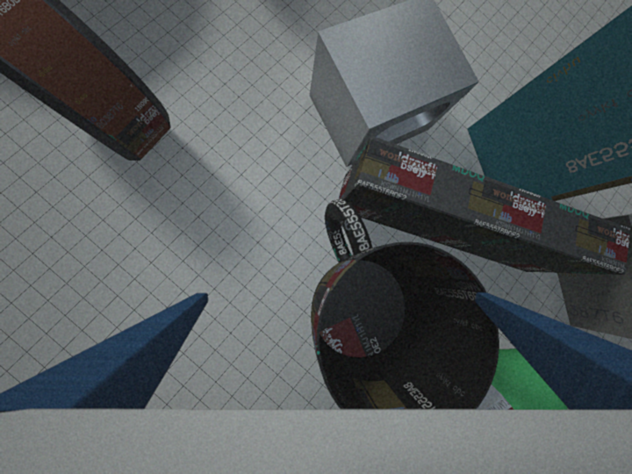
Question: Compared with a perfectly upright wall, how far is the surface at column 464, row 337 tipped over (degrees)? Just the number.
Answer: 2

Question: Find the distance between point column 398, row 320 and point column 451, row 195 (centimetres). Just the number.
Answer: 9.3

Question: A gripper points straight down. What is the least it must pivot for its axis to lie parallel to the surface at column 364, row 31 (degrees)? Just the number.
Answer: 90

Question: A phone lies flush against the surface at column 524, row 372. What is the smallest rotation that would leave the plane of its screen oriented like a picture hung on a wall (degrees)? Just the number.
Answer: 36

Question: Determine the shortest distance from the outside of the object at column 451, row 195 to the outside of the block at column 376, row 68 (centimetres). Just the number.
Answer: 0.7

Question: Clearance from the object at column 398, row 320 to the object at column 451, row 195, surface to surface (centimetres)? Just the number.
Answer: 0.8

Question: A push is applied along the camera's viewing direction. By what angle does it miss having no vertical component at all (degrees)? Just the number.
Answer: 81

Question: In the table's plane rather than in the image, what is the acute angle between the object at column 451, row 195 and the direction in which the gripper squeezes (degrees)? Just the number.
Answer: 17

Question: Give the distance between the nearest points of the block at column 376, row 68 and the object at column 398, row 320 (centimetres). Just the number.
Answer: 4.1

